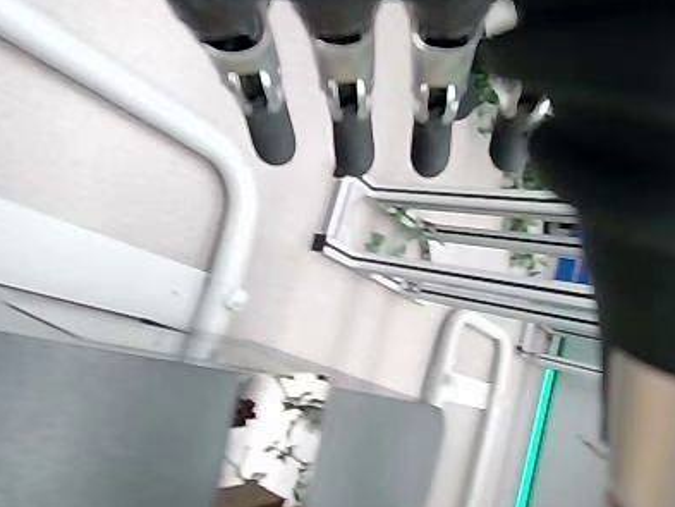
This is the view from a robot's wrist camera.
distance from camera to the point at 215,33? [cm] Close to 11.7 centimeters.
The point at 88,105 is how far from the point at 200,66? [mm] Roughly 201 millimeters.
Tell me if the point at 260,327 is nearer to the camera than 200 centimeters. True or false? True.
